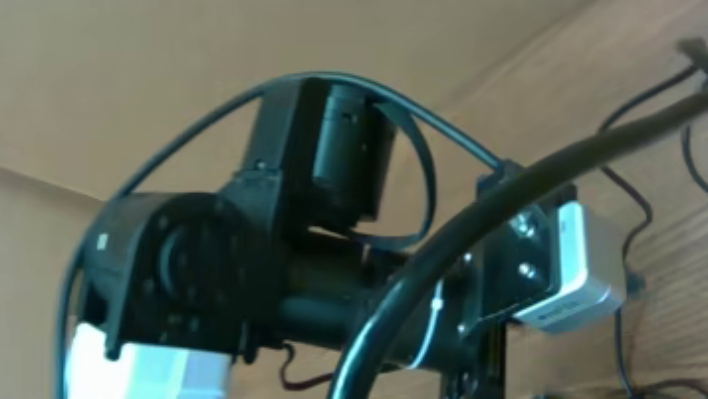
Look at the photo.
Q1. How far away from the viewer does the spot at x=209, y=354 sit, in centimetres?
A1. It's 26.2 cm away.

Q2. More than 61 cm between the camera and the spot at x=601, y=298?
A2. no

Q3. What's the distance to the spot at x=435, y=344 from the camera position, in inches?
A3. The camera is 11.9 in from the spot at x=435, y=344.

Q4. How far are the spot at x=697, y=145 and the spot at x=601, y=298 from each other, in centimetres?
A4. About 33.4 cm apart.

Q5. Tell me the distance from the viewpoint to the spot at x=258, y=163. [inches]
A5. Close to 12.4 in.

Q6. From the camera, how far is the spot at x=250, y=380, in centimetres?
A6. Estimated at 98.3 cm.

